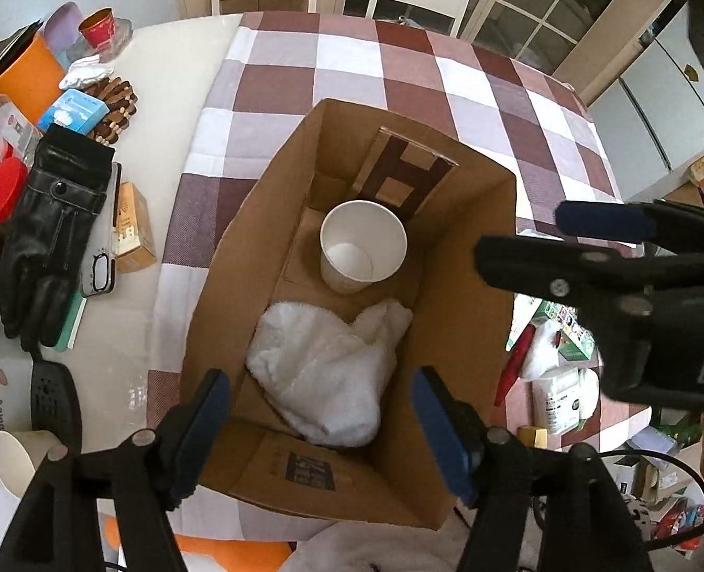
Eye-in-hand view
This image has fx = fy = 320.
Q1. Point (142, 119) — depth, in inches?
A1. 13.1 inches.

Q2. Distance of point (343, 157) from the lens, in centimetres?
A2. Roughly 24.1 centimetres.

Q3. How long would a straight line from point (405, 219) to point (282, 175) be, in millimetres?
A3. I get 135 millimetres.

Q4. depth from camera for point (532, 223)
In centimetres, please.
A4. It's roughly 40.6 centimetres from the lens.

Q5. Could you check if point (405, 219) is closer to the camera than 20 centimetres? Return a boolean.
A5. false

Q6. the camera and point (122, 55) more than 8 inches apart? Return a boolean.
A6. true

